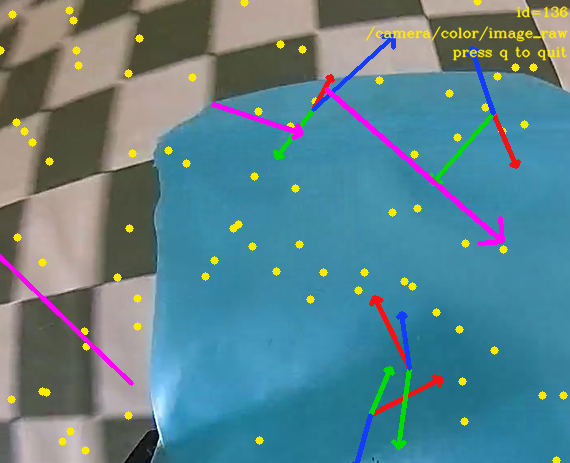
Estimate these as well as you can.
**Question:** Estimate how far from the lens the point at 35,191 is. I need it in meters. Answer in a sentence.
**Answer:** I'd estimate 0.341 m.

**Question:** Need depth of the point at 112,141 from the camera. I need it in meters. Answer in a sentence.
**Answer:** The depth is 0.337 m.

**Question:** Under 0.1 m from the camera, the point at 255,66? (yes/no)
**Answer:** No.

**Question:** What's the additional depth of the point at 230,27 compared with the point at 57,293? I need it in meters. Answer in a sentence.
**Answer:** I'd say 0.053 m.

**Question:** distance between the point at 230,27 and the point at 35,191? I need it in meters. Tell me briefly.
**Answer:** About 0.187 m.

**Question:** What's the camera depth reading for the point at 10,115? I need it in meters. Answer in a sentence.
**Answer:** The camera is 0.389 m from the point at 10,115.

